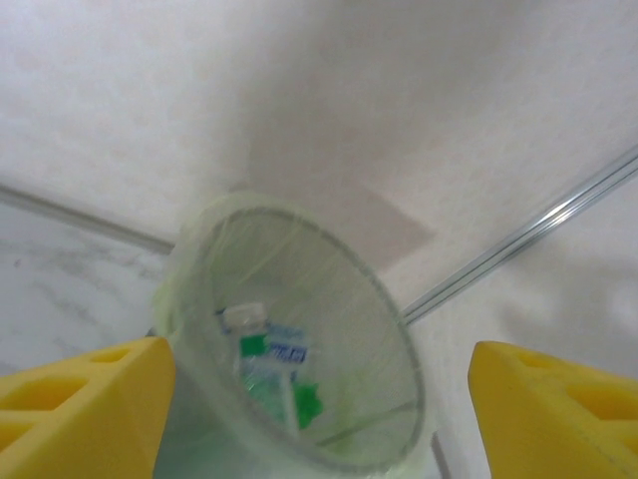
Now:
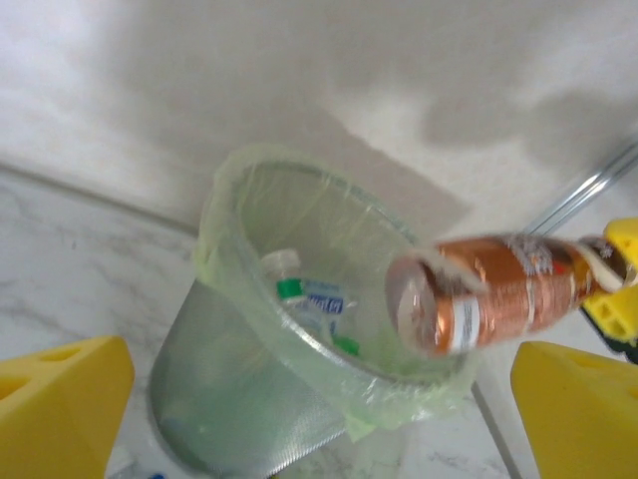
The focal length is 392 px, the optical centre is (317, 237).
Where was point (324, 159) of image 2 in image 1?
[294, 181]
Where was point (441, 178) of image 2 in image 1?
[408, 206]
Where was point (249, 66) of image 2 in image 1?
[224, 86]
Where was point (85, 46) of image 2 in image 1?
[38, 47]
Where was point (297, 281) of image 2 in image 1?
[261, 338]
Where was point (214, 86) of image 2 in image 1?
[184, 102]
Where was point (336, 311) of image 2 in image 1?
[298, 361]
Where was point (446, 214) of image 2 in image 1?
[409, 238]
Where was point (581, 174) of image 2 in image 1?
[538, 210]
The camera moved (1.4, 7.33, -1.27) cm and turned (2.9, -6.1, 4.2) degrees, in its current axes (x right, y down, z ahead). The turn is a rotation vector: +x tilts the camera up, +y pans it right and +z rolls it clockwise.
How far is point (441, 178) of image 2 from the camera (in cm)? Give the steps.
In image 1: (408, 206)
Lens distortion: small
With the camera's turn undone = (408, 206) rotated by (-2.9, 6.1, -4.2) degrees = (451, 217)
Parallax in y = 217 - 178 = 39 px
Pixels from centre = 217 - 237 = -20 px
Depth = (focal length * move down - pixels from centre * move ahead) / parallax = (392 * 7.33 - (-20) * (-1.27)) / 39 = (2873.36 - 25.4) / 39 = 2847.96 / 39 = 73.0 cm
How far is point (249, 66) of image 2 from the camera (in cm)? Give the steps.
In image 1: (224, 86)
Lens distortion: small
With the camera's turn undone = (224, 86) rotated by (-2.9, 6.1, -4.2) degrees = (259, 117)
Parallax in y = 117 - 66 = 51 px
Pixels from centre = 117 - 237 = -120 px
Depth = (focal length * move down - pixels from centre * move ahead) / parallax = (392 * 7.33 - (-120) * (-1.27)) / 51 = (2873.36 - 152.4) / 51 = 2720.96 / 51 = 53.4 cm
